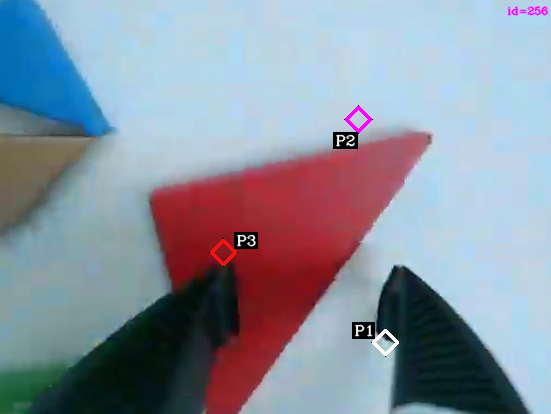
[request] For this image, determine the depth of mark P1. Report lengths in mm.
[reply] 135 millimeters
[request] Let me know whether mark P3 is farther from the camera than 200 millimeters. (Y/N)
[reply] N
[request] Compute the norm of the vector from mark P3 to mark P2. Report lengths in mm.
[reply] 46 millimeters
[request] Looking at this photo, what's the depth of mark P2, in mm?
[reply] 119 millimeters
